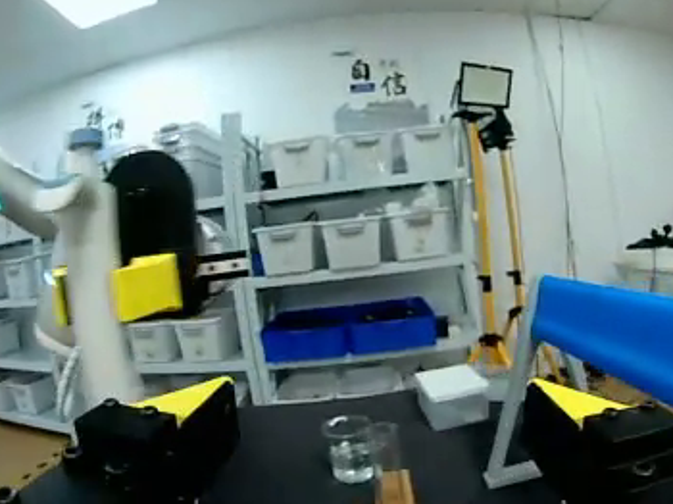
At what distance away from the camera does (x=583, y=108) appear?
7.852 feet

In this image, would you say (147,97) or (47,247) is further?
(147,97)

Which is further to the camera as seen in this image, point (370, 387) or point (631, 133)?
point (631, 133)

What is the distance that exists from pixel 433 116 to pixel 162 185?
8.046ft

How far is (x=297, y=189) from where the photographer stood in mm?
1938

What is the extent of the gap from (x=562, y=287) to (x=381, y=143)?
1.69 metres

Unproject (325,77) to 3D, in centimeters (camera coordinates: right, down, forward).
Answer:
(-8.8, -112.6, 247.3)

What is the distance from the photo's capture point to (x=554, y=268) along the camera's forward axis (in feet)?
7.89

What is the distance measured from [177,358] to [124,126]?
167.1 cm

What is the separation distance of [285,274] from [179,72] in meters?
1.72

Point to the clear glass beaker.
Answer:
(350, 453)

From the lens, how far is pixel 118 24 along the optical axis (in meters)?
2.08

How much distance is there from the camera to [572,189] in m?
2.40

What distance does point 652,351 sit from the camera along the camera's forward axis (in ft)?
0.68

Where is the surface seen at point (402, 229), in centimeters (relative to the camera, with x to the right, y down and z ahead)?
(30.9, -10.4, 188.0)

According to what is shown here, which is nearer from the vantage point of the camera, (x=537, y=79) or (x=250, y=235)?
(x=250, y=235)

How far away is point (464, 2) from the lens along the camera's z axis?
2321mm

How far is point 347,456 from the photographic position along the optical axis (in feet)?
1.62
